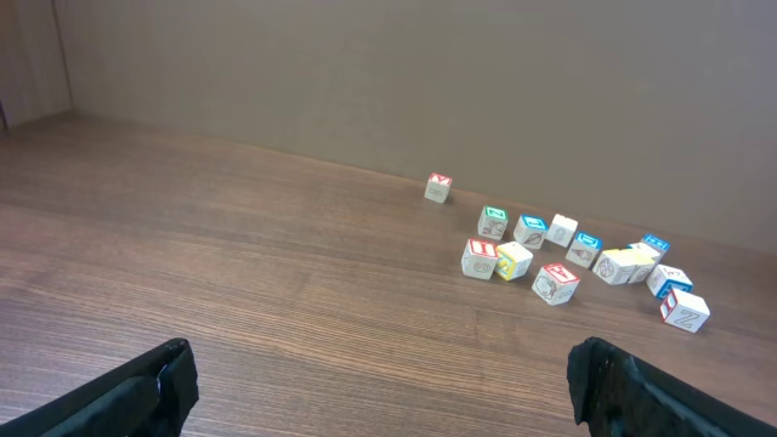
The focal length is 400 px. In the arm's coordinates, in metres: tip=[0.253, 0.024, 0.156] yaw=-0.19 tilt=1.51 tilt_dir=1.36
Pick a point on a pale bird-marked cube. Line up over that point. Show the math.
Pale bird-marked cube: pixel (684, 307)
Where the gripper would land: below the picture
Gap right in the picture ~ 0.343 m
Gap up in the picture ~ 0.243 m
Picture right, in the arm's axes = (cos(yaw), sin(yaw)) = (cos(-0.19), sin(-0.19)) = (0.982, -0.189)
Picture up, in the arm's axes = (-sin(yaw), cos(yaw)) = (0.189, 0.982)
Move = gap right * picture right + gap up * picture up = 0.343 * (0.982, -0.189) + 0.243 * (0.189, 0.982) = (0.383, 0.174) m
Goal = tip + move = (0.253, 0.024) + (0.383, 0.174) = (0.636, 0.198) m
Length of the move = sqrt(0.383**2 + 0.174**2) = 0.421 m
Lined up before the move (within 0.02 m)? 0.421 >= 0.02, so no
